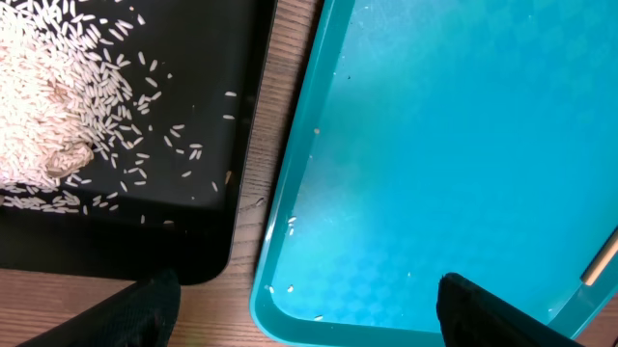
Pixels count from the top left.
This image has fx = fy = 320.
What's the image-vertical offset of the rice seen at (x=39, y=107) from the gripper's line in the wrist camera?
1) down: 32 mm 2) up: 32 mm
2)
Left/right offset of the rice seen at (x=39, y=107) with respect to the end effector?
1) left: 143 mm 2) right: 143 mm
1)
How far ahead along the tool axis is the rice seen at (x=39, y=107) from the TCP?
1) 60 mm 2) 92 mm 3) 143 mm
2)
